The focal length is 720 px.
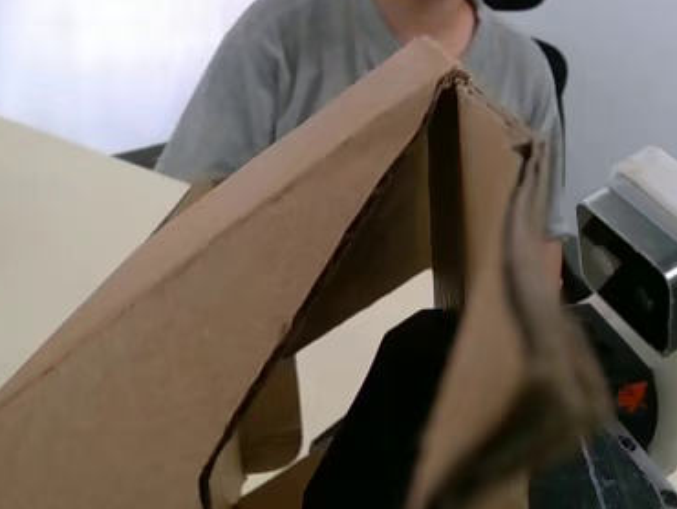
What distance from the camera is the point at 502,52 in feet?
2.992

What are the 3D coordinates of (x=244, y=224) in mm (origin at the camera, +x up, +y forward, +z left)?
(3, 63, 8)

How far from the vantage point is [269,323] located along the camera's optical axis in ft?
0.201

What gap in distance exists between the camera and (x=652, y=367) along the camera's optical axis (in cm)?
21.3

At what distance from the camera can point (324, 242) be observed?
0.063 m

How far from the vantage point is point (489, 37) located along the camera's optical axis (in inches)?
35.82

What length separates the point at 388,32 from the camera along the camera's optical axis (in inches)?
35.32

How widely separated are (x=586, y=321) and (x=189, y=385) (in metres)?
0.193

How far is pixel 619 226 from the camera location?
0.193 m

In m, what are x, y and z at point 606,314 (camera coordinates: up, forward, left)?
(-0.019, 0.221, -0.084)

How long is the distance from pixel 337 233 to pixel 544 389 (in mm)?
23

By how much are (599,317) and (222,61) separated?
0.772m

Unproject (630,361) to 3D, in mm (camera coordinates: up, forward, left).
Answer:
(-32, 213, -89)

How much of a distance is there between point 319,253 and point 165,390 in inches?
0.68

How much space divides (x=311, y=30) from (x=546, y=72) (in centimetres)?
30.5

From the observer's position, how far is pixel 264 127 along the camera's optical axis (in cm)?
90.4

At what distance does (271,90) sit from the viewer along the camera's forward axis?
2.954ft
